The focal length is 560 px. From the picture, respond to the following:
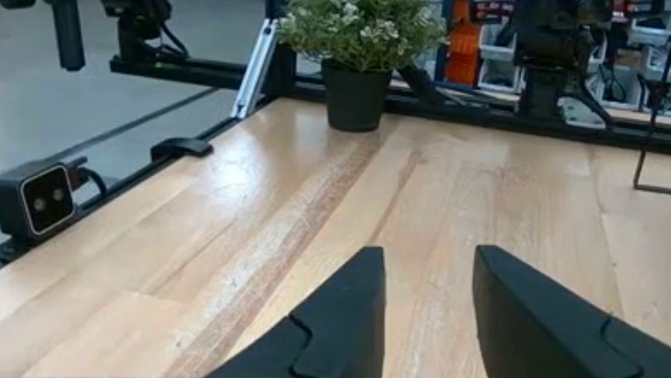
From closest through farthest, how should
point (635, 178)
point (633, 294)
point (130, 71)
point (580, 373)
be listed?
point (580, 373), point (633, 294), point (635, 178), point (130, 71)

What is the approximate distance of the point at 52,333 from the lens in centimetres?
34.4

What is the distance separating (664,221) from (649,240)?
5.2 cm

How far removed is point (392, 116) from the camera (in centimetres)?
74.8

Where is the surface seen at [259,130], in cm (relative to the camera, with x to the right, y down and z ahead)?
(-8.9, -7.1, 67.4)

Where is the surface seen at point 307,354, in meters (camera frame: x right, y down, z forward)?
(-0.003, 0.019, 0.064)

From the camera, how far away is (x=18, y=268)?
401mm

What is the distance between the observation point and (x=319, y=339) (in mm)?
68

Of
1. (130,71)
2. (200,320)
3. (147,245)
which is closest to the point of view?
(200,320)

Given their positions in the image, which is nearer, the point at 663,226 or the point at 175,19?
the point at 663,226

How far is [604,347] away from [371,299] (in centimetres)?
3.1

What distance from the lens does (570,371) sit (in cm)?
6.3

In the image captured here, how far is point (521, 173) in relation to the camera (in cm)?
58.8

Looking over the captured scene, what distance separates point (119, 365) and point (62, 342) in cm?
4.2

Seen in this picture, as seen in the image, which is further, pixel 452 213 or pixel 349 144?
pixel 349 144

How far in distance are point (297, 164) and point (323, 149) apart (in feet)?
0.17

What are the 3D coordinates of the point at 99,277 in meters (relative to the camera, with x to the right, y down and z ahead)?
(-0.162, 0.060, 0.396)

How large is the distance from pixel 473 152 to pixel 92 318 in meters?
0.44

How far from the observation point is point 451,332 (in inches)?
13.91

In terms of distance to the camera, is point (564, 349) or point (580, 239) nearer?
point (564, 349)

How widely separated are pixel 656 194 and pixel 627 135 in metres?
0.14

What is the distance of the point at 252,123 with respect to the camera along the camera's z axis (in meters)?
0.70

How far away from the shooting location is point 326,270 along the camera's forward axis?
413mm
